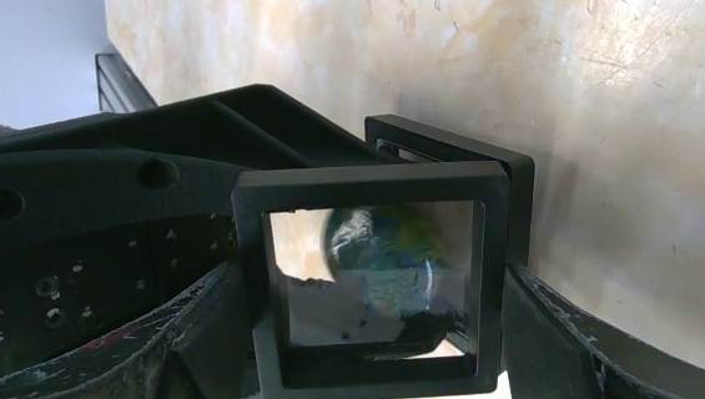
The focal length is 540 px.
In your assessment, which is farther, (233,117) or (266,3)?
(266,3)

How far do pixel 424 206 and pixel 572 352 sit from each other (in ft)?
0.229

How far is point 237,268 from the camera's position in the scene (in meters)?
0.137

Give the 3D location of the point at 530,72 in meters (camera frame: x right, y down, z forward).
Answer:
(0.050, -0.035, 0.147)

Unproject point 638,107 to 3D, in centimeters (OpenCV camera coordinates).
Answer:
(6.8, -2.2, 12.3)

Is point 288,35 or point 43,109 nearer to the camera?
point 288,35

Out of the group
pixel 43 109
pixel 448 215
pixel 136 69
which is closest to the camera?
pixel 448 215

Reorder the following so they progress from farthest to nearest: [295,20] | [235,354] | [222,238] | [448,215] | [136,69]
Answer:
1. [136,69]
2. [295,20]
3. [222,238]
4. [448,215]
5. [235,354]

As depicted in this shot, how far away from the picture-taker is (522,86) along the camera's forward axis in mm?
151

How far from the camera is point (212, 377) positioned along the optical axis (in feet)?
0.349

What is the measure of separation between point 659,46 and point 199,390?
0.120 metres

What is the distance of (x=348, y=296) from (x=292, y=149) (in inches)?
2.03

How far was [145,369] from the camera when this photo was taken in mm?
81

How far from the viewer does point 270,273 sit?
0.140 metres

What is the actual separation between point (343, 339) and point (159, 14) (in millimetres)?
369

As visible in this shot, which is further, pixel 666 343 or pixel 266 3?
pixel 266 3

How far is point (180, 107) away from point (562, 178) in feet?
0.371

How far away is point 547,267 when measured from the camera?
15.4 cm

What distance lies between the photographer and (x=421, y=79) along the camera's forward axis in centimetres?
18.7

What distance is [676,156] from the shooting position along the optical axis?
11.7cm

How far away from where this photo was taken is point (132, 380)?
0.076m

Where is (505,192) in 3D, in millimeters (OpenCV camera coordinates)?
(38, -2, 130)

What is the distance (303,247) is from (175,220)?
0.053 meters
